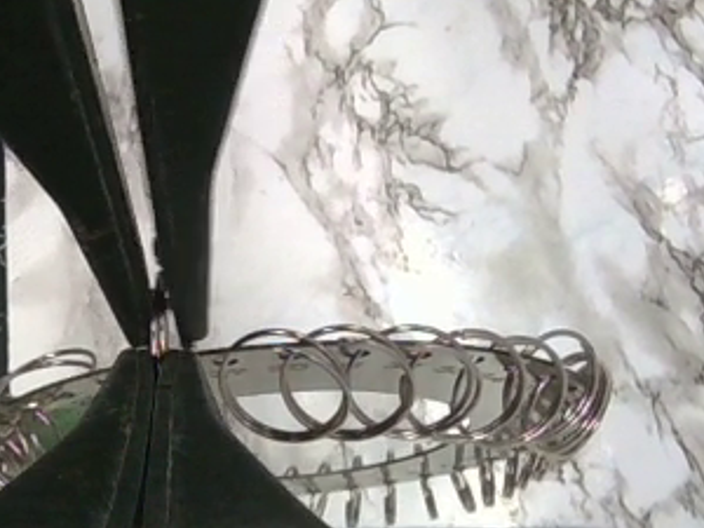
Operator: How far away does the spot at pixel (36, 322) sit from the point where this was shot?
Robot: about 42.6 centimetres
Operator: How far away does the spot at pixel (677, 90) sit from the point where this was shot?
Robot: about 45.4 centimetres
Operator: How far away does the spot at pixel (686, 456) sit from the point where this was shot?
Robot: about 37.9 centimetres
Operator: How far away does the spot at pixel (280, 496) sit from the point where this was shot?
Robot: about 8.8 centimetres
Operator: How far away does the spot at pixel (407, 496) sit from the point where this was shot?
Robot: about 37.9 centimetres
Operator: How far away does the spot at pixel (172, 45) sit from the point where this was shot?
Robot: about 10.1 centimetres
